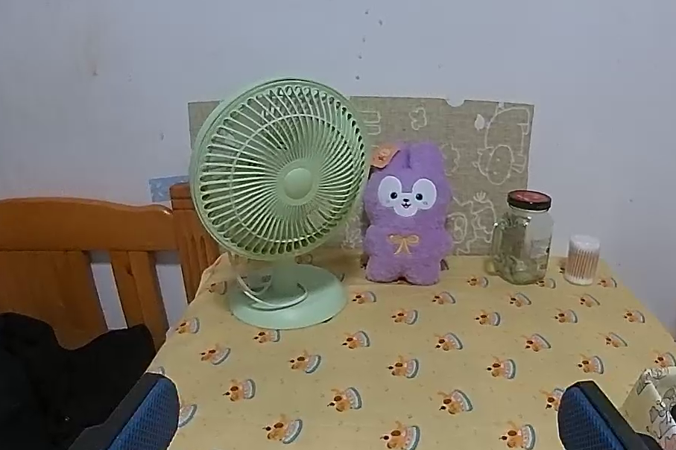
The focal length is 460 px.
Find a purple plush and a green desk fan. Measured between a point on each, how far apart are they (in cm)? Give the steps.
Purple plush: pixel (408, 241), depth ≈ 69.8 cm
Green desk fan: pixel (279, 161), depth ≈ 48.3 cm
Gap across the image ≈ 17.8 cm
Depth gap = 69.8 - 48.3 = 21.5 cm
Distance = sqrt(gap across the image^2 + depth gap^2) = sqrt(17.8^2 + 21.5^2) = 27.9 cm
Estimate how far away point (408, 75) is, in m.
0.710
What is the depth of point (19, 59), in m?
0.671
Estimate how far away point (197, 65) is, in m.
0.700
